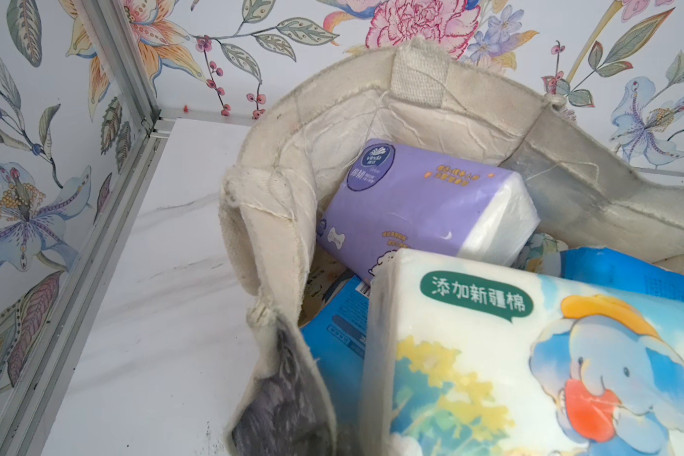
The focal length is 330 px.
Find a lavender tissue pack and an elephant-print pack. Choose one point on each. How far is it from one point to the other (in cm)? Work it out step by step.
Lavender tissue pack: pixel (421, 200), depth ≈ 18.7 cm
Elephant-print pack: pixel (544, 404), depth ≈ 11.4 cm
Difference in the image plane ≈ 8.0 cm
Depth difference = 18.7 - 11.4 = 7.3 cm
Straight-line distance = sqrt(difference in the image plane^2 + depth difference^2) = sqrt(8.0^2 + 7.3^2) = 10.8 cm
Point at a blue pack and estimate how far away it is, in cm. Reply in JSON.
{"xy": [593, 266], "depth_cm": 18.3}
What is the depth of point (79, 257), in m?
0.478
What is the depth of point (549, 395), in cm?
11.5
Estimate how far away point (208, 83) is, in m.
0.560
